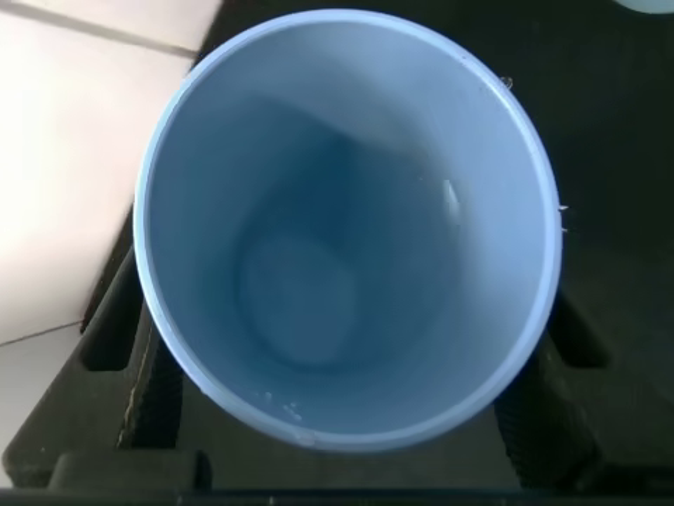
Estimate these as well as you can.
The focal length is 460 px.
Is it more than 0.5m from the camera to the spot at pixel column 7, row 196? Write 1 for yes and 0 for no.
0
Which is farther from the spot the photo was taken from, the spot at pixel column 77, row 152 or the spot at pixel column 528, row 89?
the spot at pixel column 77, row 152
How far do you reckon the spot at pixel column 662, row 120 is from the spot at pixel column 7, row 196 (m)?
0.47m
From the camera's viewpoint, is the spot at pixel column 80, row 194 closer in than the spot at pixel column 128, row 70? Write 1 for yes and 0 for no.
0
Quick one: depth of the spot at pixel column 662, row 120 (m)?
0.24m
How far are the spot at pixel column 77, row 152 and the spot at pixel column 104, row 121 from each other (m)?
0.04m
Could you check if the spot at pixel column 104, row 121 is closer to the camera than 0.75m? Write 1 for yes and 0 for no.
1
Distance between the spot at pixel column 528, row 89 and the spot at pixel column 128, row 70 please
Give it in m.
0.30m
